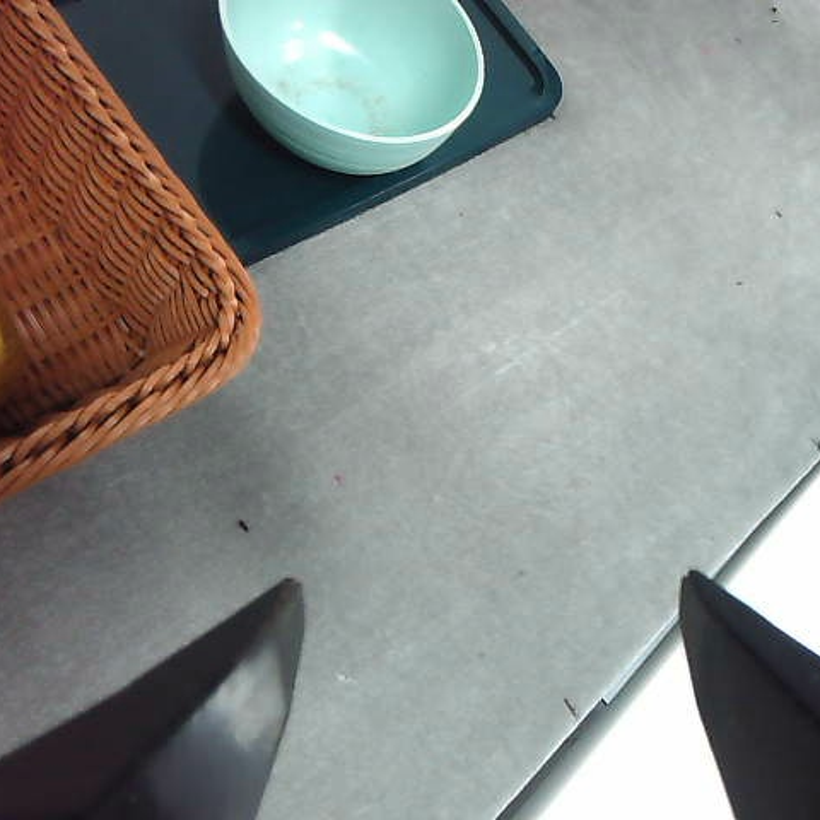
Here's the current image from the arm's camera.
Before approaching the wicker basket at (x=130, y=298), how far must I move horizontally and vertically to be lined up?
(A) 14.3 centimetres right / 0.6 centimetres up (B) 14.3 centimetres left / 0.6 centimetres up
Answer: (B)
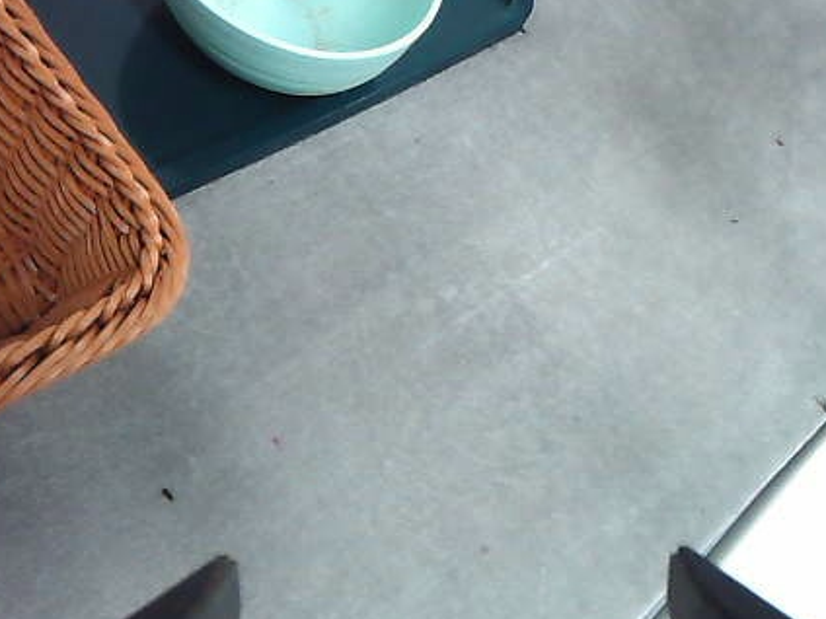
Before approaching the wicker basket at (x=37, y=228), how far must I move horizontally and vertically to be lined up?
(A) 14.5 centimetres left / 0.8 centimetres up (B) 14.5 centimetres right / 0.8 centimetres up
Answer: (A)
